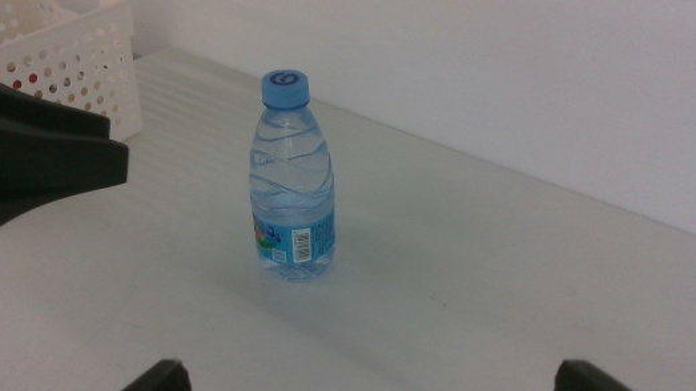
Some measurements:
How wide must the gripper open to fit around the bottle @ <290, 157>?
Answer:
I'd say 5.7 cm.
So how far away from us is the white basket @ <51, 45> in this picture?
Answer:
I'd say 51.7 cm.
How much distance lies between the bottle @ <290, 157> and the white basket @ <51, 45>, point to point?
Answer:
26.6 cm or so.
